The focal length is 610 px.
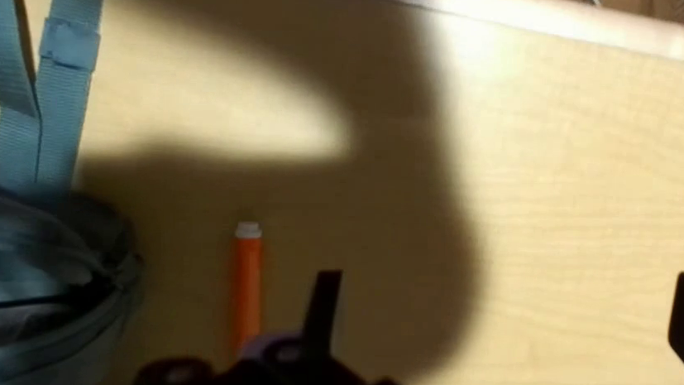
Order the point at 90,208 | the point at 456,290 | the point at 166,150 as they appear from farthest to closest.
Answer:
the point at 456,290
the point at 166,150
the point at 90,208

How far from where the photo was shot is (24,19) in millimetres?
345

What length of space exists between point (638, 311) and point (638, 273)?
2.9 cm

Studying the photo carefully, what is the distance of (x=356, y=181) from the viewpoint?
15.03 inches

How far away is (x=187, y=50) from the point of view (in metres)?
0.362

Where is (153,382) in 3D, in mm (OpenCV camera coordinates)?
(-32, 33, 106)

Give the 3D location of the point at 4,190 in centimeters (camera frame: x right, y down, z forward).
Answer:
(-17.9, 0.0, 34.0)

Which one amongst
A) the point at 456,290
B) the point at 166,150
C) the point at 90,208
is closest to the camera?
the point at 90,208

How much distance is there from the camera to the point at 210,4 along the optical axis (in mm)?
359

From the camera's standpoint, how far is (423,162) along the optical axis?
15.09 inches

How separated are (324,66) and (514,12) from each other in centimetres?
12.2

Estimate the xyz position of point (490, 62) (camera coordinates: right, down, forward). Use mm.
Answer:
(92, -81, 376)

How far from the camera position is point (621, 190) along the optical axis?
0.397 metres

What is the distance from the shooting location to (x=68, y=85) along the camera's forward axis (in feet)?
1.159

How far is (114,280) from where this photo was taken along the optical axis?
30.1cm

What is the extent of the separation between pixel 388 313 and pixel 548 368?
126 millimetres

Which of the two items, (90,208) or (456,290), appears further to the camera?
(456,290)

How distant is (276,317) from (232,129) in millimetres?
122

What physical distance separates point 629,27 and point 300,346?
1.156 ft

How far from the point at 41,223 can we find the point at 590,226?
324 millimetres

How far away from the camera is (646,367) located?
0.422 m
